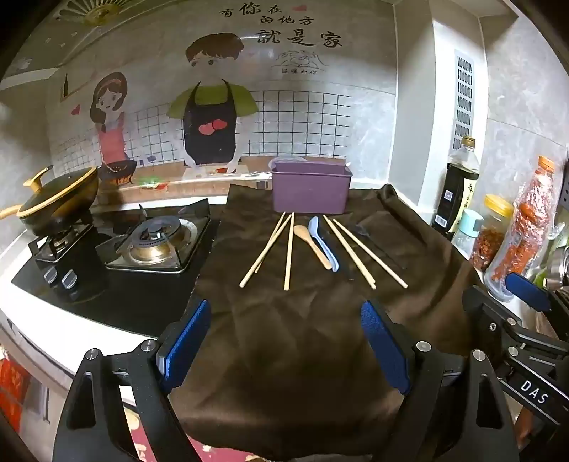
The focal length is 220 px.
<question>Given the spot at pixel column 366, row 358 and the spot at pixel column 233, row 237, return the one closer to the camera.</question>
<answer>The spot at pixel column 366, row 358</answer>
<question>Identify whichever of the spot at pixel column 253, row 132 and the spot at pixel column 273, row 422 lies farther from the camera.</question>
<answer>The spot at pixel column 253, row 132</answer>
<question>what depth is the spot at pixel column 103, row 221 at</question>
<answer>52.6 centimetres</answer>
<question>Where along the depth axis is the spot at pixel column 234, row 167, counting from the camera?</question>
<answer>61.0 centimetres</answer>
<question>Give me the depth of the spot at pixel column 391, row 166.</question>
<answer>59.9 centimetres</answer>
